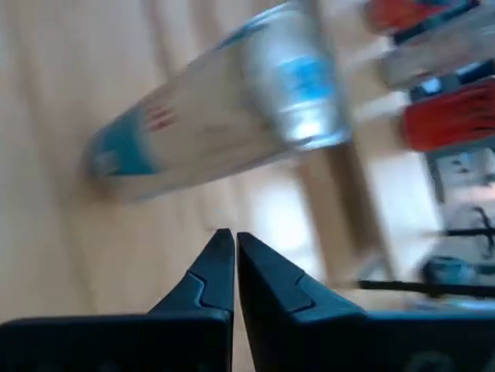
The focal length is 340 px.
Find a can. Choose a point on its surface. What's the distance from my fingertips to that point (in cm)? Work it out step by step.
Where the fingertips would meet: pixel (242, 245), depth ≈ 10.9 cm
Can: pixel (251, 109), depth ≈ 11.3 cm
Ahead = object depth - fingertip depth = 11.3 - 10.9 = 0.4 cm
Right of the fingertips ≈ 0.3 cm
Down from the fingertips ≈ -4.5 cm
Distance = √(ahead² + right² + down²) = √(0.4² + 0.3² + (-4.5)²) = 4.5 cm
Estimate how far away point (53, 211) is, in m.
0.18
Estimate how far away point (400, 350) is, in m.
0.04
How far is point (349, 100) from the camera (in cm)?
36.1
